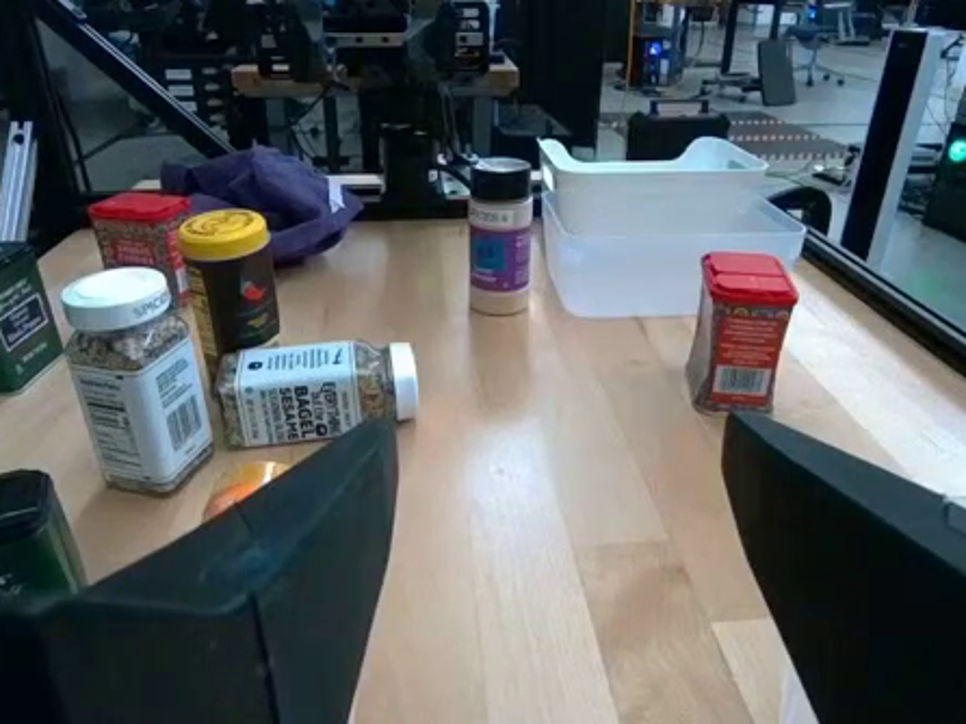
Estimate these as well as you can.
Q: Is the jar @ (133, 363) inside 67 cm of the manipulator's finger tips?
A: Yes.
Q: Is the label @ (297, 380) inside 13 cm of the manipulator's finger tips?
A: No.
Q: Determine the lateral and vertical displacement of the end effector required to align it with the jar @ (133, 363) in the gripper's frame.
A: 17.8 cm left; 7.5 cm down.
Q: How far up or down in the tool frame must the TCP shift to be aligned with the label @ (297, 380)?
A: 10.4 cm down.
